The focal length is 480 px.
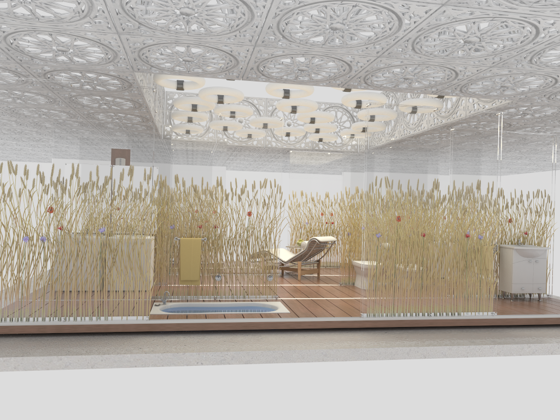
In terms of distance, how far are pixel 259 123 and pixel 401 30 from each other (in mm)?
3144

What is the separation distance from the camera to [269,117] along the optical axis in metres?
6.90

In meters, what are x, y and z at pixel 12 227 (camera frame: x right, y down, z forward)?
(-2.84, 0.19, 5.15)

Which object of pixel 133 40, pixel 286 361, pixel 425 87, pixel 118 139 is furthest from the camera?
pixel 425 87

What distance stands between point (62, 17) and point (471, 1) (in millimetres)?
3169

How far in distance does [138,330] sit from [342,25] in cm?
381

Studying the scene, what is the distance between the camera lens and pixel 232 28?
13.3 ft

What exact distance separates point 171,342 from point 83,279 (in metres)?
1.19

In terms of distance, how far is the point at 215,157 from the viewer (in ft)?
22.2

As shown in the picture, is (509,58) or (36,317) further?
(36,317)

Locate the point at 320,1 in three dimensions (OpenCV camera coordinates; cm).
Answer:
(29, -151, 350)

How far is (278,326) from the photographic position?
224 inches

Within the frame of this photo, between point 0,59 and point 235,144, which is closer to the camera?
point 0,59

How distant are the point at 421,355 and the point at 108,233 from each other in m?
3.67

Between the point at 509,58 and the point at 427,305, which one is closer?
the point at 509,58

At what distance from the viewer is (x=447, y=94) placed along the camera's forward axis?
6.11m

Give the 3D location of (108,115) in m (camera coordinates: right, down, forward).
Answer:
(-1.88, -1.04, 5.32)

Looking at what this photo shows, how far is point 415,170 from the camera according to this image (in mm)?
5968

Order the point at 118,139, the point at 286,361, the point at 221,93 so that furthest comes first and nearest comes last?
the point at 221,93
the point at 118,139
the point at 286,361

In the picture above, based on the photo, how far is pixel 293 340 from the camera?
17.7 feet

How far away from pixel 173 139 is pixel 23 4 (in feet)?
10.0

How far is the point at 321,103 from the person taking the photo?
1227 centimetres

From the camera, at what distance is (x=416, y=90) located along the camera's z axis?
19.6 ft
